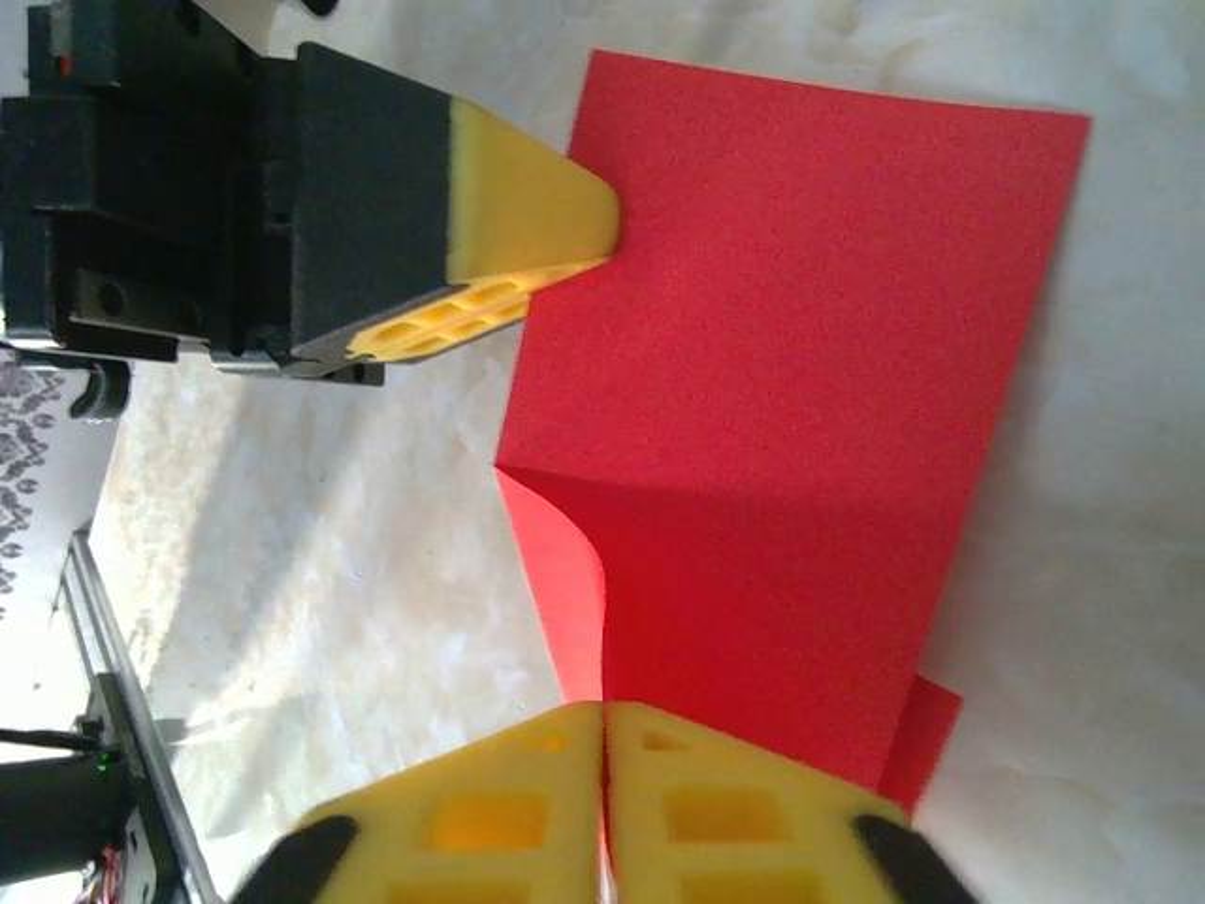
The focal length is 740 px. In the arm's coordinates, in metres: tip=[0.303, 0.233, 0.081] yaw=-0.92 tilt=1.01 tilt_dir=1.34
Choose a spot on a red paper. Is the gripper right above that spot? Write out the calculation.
Red paper: pixel (750, 415)
Going straight down, the gripper lands at: (841, 714)
Gap right in the picture ≈ -0.008 m
Gap up in the picture ≈ 0.057 m
Picture right, in the arm's axes = (cos(yaw), sin(yaw)) = (cos(-0.92), sin(-0.92)) = (0.606, -0.796)
Picture up, in the arm's axes = (-sin(yaw), cos(yaw)) = (0.796, 0.606)
Move = gap right × picture right + gap up × picture up = -0.008 × (0.606, -0.796) + 0.057 × (0.796, 0.606) = (0.041, 0.041) m
Target = tip + move = (0.303, 0.233) + (0.041, 0.041) = (0.344, 0.274) m
Length of the move = √(0.041² + 0.041²) = 0.058 m
Lined up (within 0.02 m)? 0.058 ≥ 0.02, so no
